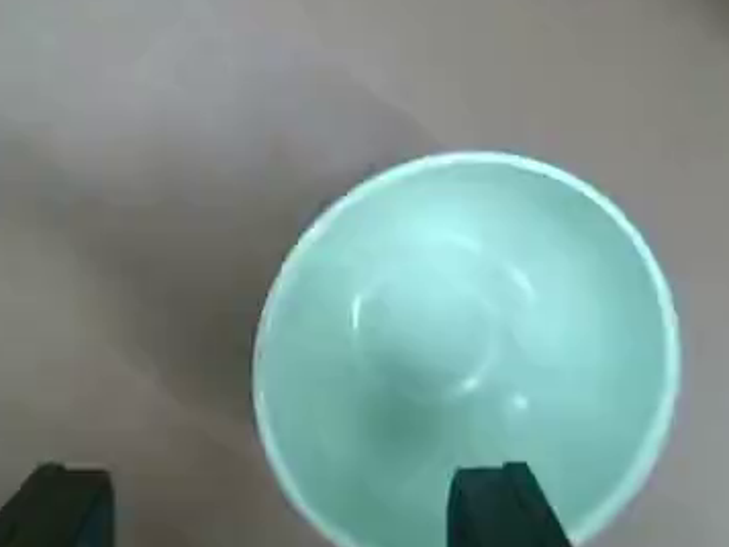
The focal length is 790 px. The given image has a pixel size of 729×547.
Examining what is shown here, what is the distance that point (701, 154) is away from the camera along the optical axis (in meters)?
0.283

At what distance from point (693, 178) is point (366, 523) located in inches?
6.57

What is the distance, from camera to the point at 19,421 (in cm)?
25.5

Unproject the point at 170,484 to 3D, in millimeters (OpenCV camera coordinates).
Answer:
(-65, 71, 266)

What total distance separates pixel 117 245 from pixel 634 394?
6.58 inches

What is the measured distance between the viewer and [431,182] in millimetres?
242

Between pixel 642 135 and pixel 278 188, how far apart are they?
0.423ft

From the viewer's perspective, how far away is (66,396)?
0.257 meters

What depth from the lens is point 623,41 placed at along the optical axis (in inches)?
10.74

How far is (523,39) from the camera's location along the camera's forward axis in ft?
0.875

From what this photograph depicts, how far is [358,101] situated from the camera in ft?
0.853

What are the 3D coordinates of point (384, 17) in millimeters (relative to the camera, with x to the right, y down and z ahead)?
(7, -85, 258)

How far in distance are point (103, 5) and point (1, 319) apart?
10.5 centimetres

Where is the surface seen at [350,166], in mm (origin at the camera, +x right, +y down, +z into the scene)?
(-5, -36, 263)

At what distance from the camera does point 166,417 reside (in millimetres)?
263

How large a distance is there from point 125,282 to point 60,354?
0.031m

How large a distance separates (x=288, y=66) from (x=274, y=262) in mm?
65

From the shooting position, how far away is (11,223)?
0.808ft

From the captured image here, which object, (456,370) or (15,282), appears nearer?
(15,282)

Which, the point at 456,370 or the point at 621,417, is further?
the point at 456,370

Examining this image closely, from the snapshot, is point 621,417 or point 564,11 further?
point 564,11
